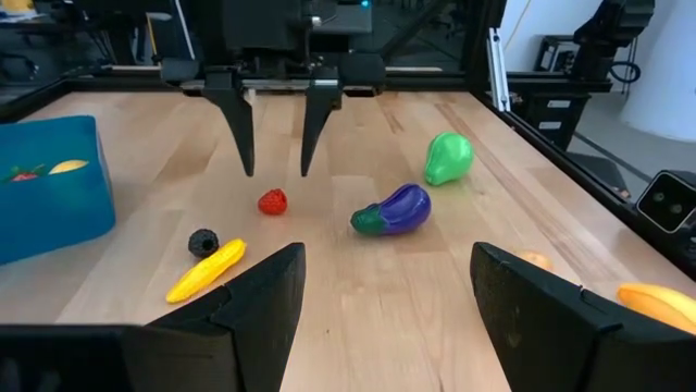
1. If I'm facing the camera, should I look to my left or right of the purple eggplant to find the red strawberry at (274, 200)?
right
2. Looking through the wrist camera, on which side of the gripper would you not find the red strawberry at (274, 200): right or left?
right
